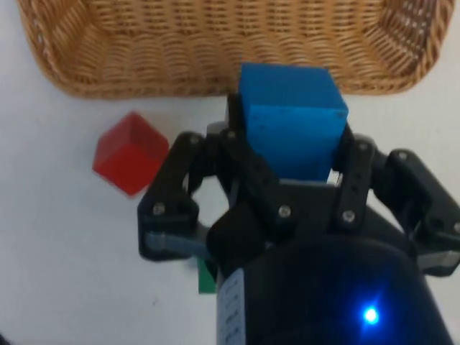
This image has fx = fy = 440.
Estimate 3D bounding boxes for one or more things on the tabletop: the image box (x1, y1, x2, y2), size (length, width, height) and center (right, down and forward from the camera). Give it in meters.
- red cube: [93, 112, 169, 196], [0.049, 0.049, 0.051], [-0.093, -0.021, 0.415] m

